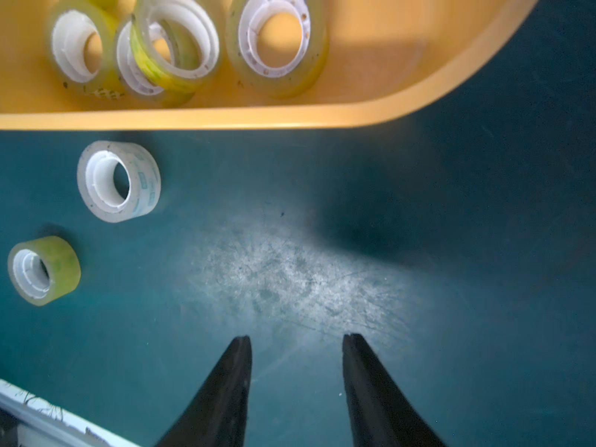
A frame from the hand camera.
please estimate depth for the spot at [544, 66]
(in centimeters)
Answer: 11.5
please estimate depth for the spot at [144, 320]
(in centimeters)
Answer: 18.3
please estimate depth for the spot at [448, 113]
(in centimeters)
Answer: 12.5
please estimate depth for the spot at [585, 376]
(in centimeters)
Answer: 13.4
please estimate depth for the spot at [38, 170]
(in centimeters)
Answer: 17.9
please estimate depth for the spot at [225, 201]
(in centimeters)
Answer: 15.5
